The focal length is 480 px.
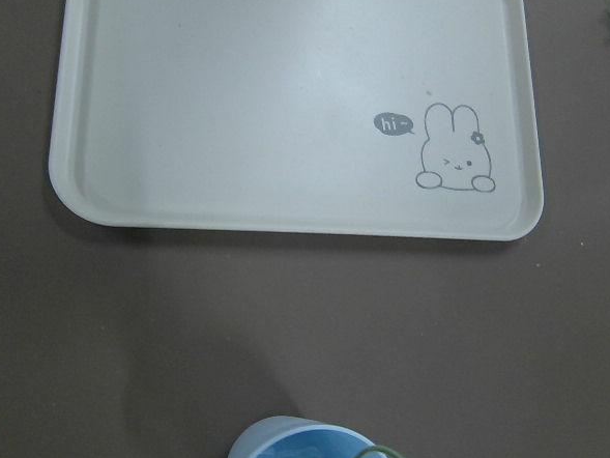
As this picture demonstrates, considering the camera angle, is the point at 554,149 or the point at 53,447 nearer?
the point at 53,447

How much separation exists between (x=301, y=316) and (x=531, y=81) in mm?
247

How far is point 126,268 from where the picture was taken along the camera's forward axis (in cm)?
26.4

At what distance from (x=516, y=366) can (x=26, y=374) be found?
28.7cm

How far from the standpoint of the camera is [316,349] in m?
0.280

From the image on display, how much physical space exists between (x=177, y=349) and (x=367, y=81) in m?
0.209

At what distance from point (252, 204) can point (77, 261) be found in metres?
0.101

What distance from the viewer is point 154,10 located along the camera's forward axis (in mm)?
299

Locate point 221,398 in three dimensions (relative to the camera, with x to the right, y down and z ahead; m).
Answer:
(-0.046, 0.093, 0.262)

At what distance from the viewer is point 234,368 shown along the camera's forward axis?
26.7 cm

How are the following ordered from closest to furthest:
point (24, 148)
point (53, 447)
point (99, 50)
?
point (53, 447) < point (24, 148) < point (99, 50)

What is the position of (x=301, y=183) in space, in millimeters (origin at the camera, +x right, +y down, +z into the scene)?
(-2, -28, 299)

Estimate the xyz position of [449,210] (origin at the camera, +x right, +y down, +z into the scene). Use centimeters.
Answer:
(9.6, -1.2, 32.0)

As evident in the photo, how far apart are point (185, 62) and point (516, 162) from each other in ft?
0.764

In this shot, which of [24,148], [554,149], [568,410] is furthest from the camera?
[554,149]

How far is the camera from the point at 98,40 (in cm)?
28.6

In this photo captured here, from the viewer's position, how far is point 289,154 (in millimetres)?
301

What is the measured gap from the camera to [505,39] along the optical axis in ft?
1.187

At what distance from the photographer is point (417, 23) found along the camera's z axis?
1.133 ft

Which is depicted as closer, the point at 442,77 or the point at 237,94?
the point at 237,94

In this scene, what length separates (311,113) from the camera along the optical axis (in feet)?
1.018

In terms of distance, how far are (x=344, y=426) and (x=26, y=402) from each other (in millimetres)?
168

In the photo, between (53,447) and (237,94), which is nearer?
(53,447)
